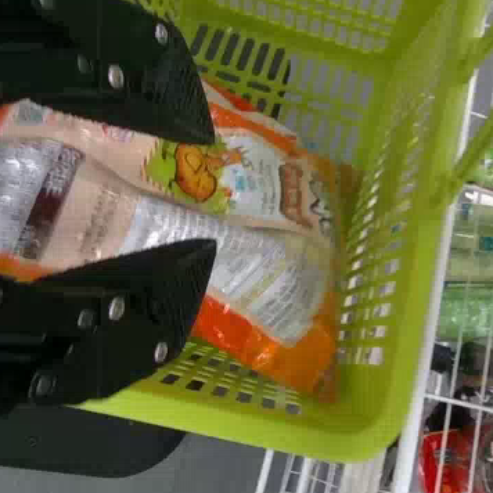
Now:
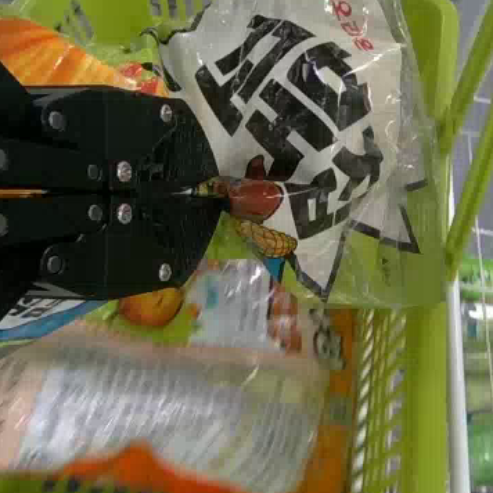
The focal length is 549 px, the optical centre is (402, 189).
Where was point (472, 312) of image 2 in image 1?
[469, 194]
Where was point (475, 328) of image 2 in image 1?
[468, 211]
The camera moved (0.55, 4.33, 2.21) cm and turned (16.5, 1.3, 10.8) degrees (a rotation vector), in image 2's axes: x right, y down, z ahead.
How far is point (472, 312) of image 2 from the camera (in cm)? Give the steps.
Match in image 1: (469, 194)
Lens distortion: small
Without the rotation = (469, 194) rotated by (-16.5, -1.3, -10.8) degrees = (474, 344)
Disparity in y = 344 - 312 = 32 px
Pixels from centre = 344 - 189 = 155 px
Depth = (focal length × move down - pixels from centre × move ahead) / disparity = (549 × 4.33 - 155 × 2.21) / 32 = (2377.17 - 342.55) / 32 = 2034.62 / 32 = 63.6 cm
